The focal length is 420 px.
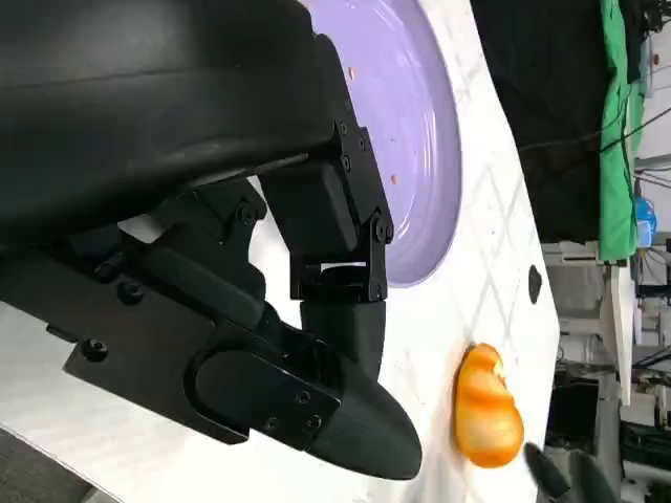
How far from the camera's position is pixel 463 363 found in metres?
0.403
